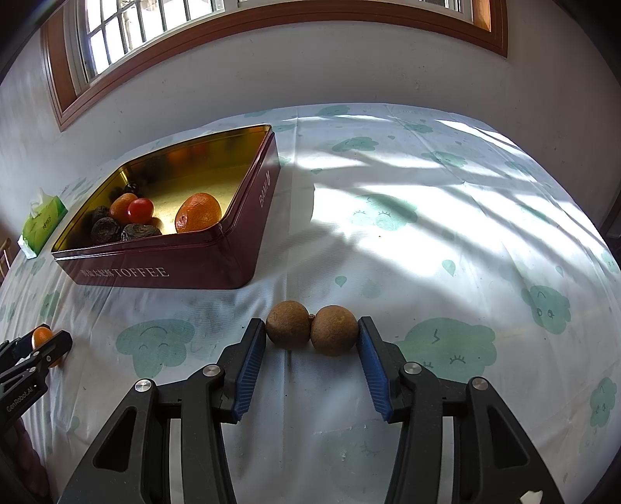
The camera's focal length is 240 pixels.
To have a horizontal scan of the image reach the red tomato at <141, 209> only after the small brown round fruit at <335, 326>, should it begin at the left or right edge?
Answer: right
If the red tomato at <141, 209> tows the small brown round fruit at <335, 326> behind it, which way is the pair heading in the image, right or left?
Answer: left
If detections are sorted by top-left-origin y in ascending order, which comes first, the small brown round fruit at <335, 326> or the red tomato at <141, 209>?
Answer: the red tomato
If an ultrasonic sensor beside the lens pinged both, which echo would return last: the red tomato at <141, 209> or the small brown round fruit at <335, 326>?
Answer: the red tomato
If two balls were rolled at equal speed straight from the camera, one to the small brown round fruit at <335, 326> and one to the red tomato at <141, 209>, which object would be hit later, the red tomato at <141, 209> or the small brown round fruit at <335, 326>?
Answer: the red tomato
